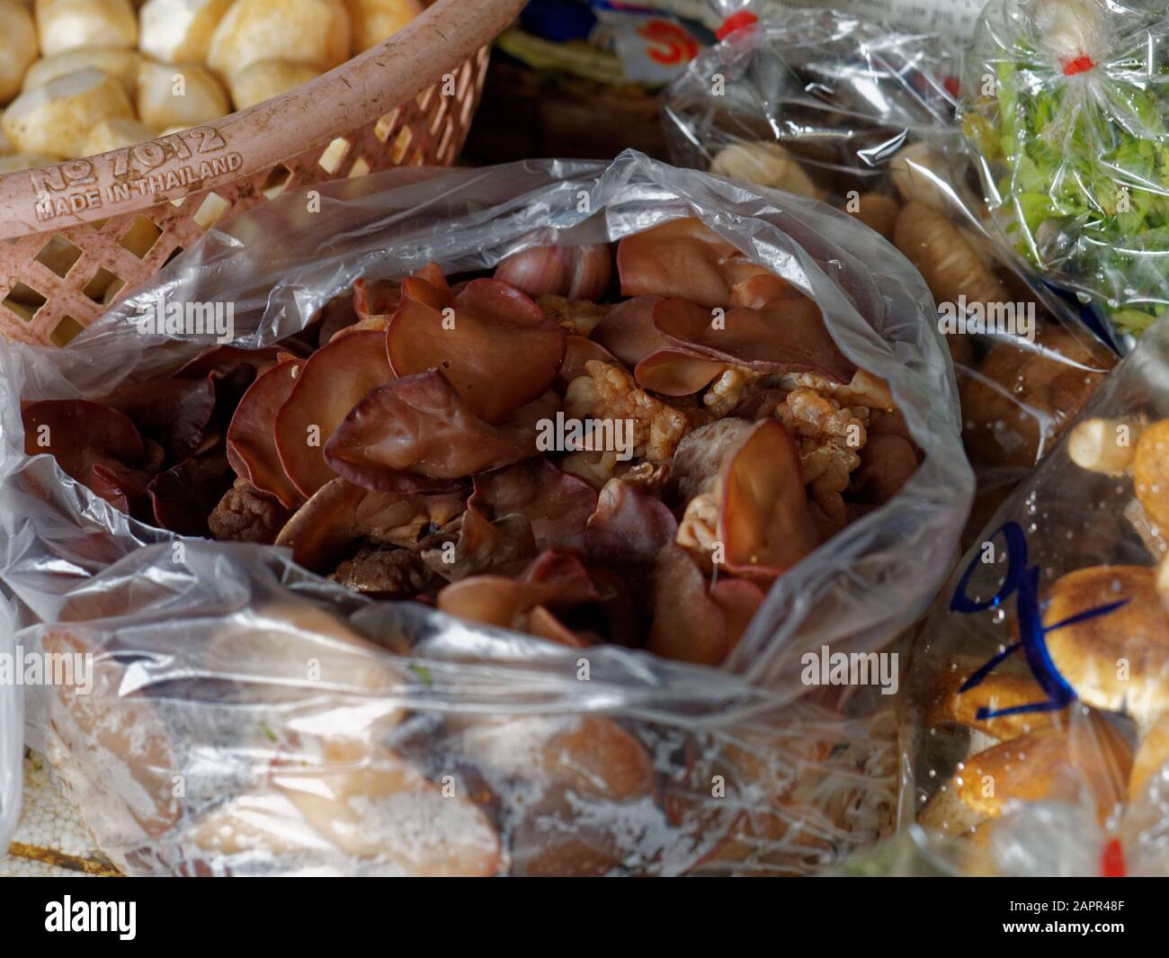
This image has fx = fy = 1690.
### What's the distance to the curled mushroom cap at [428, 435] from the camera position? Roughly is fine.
0.46 m.

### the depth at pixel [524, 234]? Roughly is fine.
0.53 m.

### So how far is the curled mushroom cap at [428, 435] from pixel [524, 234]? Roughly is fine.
0.10 m.

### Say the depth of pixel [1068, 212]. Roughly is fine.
0.54 m.

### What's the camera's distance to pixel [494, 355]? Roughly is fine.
0.48 m.

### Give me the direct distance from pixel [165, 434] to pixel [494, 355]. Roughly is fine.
0.11 m.

